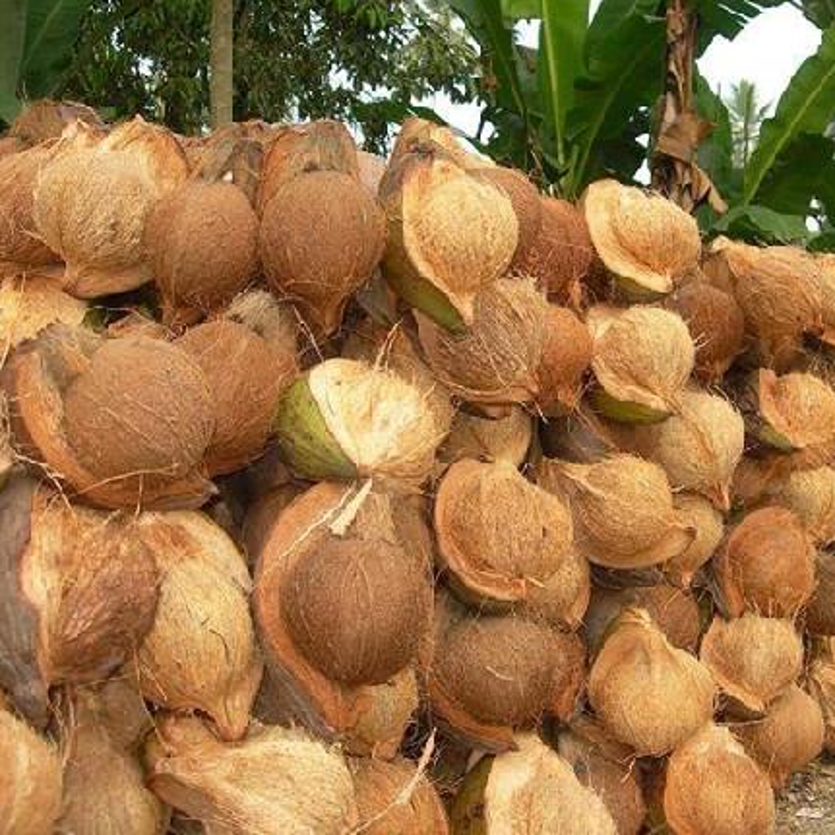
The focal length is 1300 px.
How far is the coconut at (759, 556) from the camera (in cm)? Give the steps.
Opposite edges: (768, 506), (768, 617)
Real span ≈ 26.1 cm
Apparent span = 617 − 506 = 111 px
Depth = focal length × real span ÷ apparent span = 1300 × 26.1 ÷ 111 = 305.7 cm
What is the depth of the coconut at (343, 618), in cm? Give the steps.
Opposite edges: (365, 480), (365, 755)
Real span ≈ 39.1 cm
Apparent span = 755 − 480 = 275 px
Depth = focal length × real span ÷ apparent span = 1300 × 39.1 ÷ 275 = 184.8 cm
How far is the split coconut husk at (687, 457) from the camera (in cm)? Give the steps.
Opposite edges: (630, 431), (733, 478)
Real span ≈ 24.2 cm
Apparent span = √((733 − 630)² + (478 − 431)²) = 113 px
Depth = focal length × real span ÷ apparent span = 1300 × 24.2 ÷ 113 = 278.4 cm
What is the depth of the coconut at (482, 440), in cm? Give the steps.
Opposite edges: (447, 436), (532, 440)
Real span ≈ 15.6 cm
Apparent span = √((532 − 447)² + (440 − 436)²) = 85 px
Depth = focal length × real span ÷ apparent span = 1300 × 15.6 ÷ 85 = 238.6 cm
